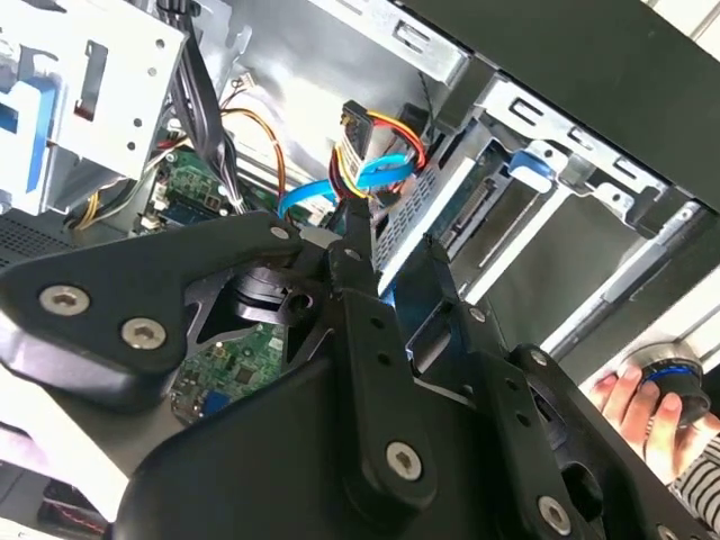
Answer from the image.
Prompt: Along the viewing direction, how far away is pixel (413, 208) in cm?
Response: about 22.3 centimeters

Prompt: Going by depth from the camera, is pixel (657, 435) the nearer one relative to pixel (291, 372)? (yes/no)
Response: no

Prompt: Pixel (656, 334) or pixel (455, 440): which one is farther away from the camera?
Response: pixel (656, 334)

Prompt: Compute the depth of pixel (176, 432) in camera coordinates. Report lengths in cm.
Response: about 6.6 centimeters

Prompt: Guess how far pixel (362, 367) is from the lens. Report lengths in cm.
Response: about 7.7 centimeters

